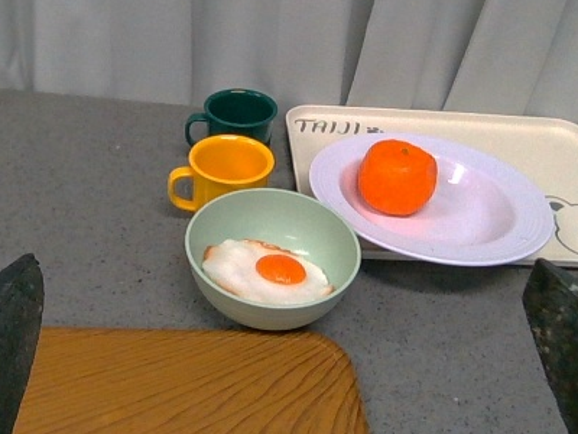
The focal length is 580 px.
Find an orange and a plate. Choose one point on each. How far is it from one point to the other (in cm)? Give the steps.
Orange: at (398, 172), depth ≈ 53.6 cm
Plate: at (484, 216), depth ≈ 57.3 cm
Gap across the image ≈ 10.7 cm
Depth gap = 57.3 - 53.6 = 3.7 cm
Distance = sqrt(gap across the image^2 + depth gap^2) = sqrt(10.7^2 + 3.7^2) = 11.3 cm
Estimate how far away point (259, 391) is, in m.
0.381
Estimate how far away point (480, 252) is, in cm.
49.4
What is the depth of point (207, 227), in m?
0.473
